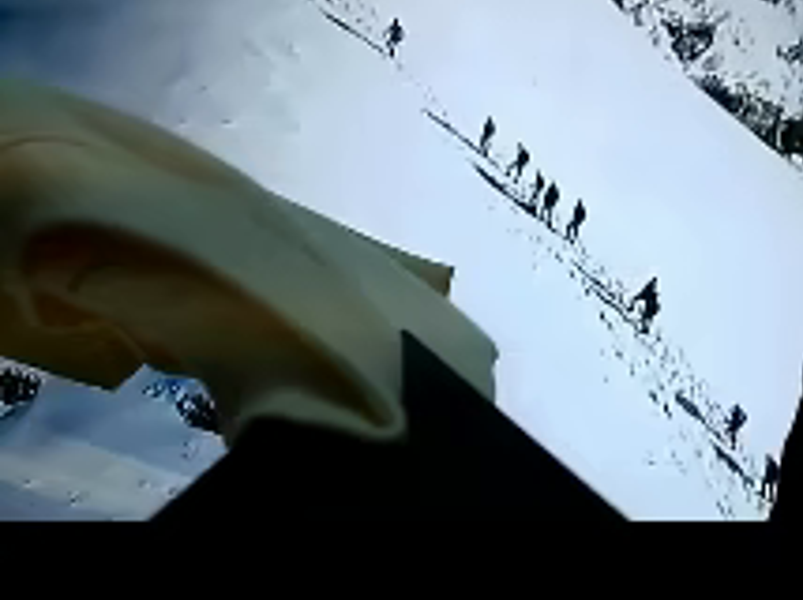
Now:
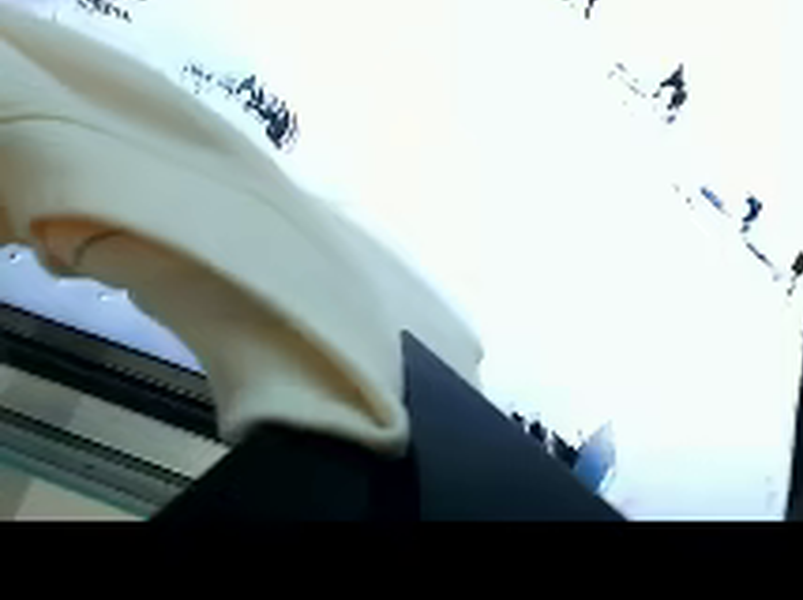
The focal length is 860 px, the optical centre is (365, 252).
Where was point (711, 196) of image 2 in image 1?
[684, 402]
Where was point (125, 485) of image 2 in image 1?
out of view
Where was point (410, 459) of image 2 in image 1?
on the gripper
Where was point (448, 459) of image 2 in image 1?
on the gripper
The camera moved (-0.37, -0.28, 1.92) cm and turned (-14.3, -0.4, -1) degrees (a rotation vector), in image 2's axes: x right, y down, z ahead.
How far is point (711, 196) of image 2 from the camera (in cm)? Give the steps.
Match in image 1: (684, 402)
Lens distortion: small
With the camera's turn undone = (684, 402) rotated by (14.3, 0.4, 1) degrees = (686, 191)
Shift in x = 686 - 711 = -25 px
Pixels from centre = 686 - 365 = 321 px
Depth = (focal length * move right - pixels from centre * move ahead) / shift = (860 * (-0.37) - 321 * 1.92) / (-25) = (-318.2 - 616.32) / (-25) = -934.52 / (-25) = 37.4 cm
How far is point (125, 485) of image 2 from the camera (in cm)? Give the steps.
Match in image 1: out of view, so can't triangulate
Depth: about 45.7 cm
